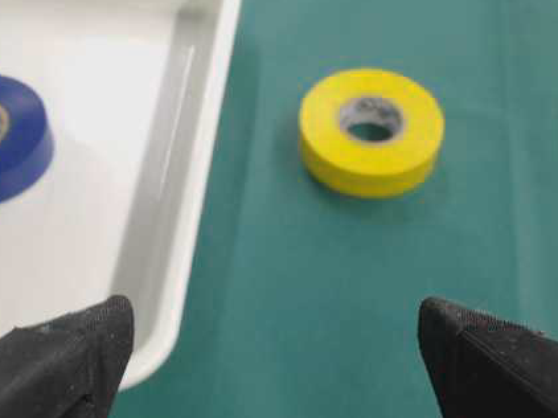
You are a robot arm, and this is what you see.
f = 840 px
| the yellow tape roll at (x=372, y=126) z-depth | 0.457 m |
| grip width for the yellow tape roll at (x=372, y=126) | 0.074 m |
